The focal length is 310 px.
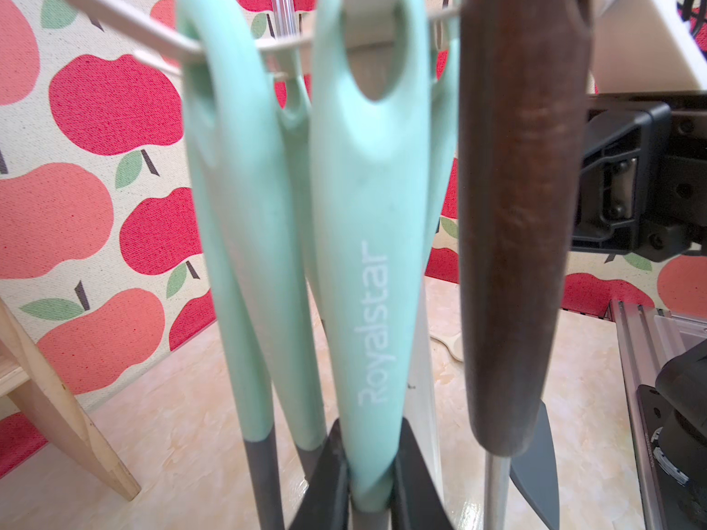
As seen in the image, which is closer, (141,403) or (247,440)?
(247,440)

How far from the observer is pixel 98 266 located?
50.1 cm

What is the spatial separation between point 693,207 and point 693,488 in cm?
38.0

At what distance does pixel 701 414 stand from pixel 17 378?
24.21 inches

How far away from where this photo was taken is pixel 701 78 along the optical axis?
0.118 metres

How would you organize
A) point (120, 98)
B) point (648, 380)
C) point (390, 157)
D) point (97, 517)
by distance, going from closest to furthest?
point (390, 157) < point (97, 517) < point (648, 380) < point (120, 98)

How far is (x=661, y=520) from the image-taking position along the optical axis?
0.999 ft

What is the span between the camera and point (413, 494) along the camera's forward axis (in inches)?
2.54

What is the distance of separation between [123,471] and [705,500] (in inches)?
24.56

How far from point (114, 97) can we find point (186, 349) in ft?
1.352

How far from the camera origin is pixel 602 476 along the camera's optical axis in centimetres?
34.6

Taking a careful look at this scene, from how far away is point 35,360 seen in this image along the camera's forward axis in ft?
0.944

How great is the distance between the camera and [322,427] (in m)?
0.087

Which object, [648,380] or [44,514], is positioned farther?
[648,380]

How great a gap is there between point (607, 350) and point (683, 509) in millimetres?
225

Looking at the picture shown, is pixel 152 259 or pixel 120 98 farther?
pixel 152 259

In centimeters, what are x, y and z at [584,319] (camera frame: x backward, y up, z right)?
(-55.0, -9.5, 43.0)

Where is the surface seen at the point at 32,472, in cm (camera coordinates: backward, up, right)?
(-43.1, -25.4, -41.8)

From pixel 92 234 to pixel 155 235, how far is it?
8.7 centimetres

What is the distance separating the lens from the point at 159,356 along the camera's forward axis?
59.7cm

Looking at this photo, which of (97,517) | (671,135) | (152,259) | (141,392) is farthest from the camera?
(152,259)

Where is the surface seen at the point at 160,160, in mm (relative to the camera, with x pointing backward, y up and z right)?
(-549, 170, -333)

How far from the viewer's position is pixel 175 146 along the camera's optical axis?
0.564 metres
